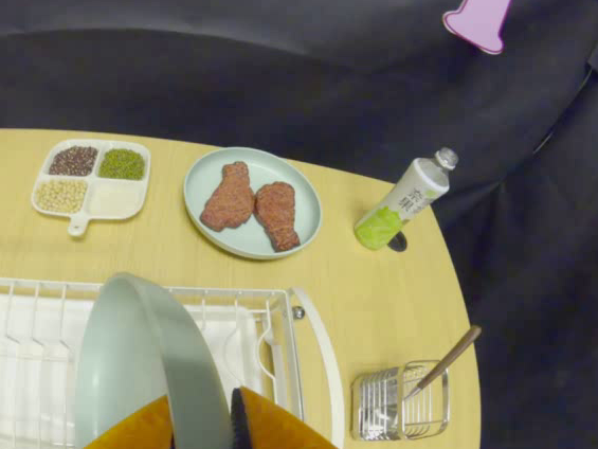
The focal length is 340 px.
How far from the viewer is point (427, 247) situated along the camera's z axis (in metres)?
0.64

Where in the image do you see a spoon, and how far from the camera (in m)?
(448, 359), 0.308 m

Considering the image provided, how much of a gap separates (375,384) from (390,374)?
24 mm

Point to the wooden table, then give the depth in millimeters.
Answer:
[372, 294], 496 millimeters

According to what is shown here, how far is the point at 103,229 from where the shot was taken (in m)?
0.39

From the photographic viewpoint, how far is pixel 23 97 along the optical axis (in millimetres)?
421

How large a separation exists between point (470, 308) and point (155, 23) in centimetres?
111.3

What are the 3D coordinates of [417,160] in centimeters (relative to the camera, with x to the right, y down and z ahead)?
(16.7, -10.2, 44.2)

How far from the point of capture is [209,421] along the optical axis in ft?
0.29

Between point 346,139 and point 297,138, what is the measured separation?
0.11m

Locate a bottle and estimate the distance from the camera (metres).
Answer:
(404,199), 0.458 metres

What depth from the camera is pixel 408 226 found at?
65.7 cm

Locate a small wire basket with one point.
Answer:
(401, 405)

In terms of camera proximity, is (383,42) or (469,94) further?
(469,94)

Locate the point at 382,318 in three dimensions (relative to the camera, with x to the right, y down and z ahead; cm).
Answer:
(12.8, 15.0, 47.4)

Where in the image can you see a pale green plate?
(133, 352)

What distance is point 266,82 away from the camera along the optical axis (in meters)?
0.56

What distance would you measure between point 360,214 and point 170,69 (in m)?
0.43

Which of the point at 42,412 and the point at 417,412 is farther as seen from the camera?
the point at 417,412

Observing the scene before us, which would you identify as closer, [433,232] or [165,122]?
[165,122]

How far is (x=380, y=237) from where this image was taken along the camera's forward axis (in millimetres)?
528

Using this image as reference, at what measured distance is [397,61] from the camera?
0.56 metres
